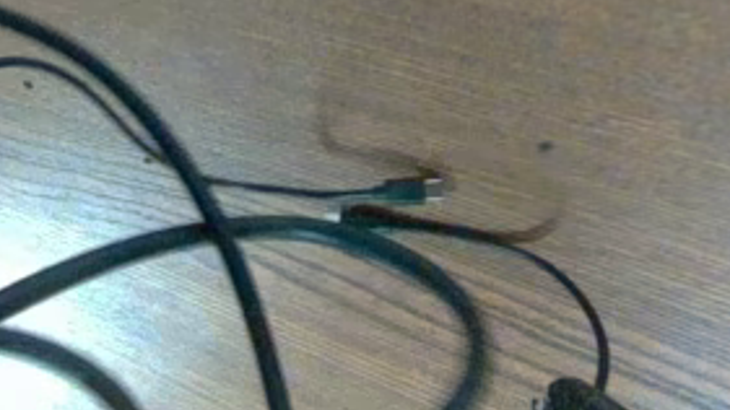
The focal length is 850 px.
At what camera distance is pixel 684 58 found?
0.994 ft

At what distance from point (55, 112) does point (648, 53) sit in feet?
0.866

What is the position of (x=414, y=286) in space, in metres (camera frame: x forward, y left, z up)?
(0.353, -0.018, -0.032)

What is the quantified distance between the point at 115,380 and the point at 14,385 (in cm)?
6.8

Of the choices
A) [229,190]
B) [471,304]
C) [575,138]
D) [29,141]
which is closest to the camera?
[575,138]

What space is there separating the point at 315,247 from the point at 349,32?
92mm

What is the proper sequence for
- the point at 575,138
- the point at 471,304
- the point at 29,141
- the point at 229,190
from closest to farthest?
the point at 575,138
the point at 471,304
the point at 229,190
the point at 29,141

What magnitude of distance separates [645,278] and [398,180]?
0.095 metres

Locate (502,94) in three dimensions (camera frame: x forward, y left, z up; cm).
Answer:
(32.5, -5.0, 4.2)

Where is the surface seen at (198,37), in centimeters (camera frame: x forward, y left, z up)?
(36.2, 7.3, 7.4)

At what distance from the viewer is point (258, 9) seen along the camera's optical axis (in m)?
0.349

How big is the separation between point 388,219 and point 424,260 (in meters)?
0.022

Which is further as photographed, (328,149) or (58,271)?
(58,271)

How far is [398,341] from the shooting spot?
36.1cm

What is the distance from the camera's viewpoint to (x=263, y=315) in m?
0.379

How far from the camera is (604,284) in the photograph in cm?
32.9

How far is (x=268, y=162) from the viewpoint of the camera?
0.363 meters

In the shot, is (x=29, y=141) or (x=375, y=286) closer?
(x=375, y=286)

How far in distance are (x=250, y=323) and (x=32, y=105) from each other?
0.502 ft

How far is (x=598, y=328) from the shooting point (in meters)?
0.333

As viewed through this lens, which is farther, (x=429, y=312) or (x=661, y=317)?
(x=429, y=312)

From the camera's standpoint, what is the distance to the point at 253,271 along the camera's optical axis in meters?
0.377

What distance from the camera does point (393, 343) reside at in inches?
14.24
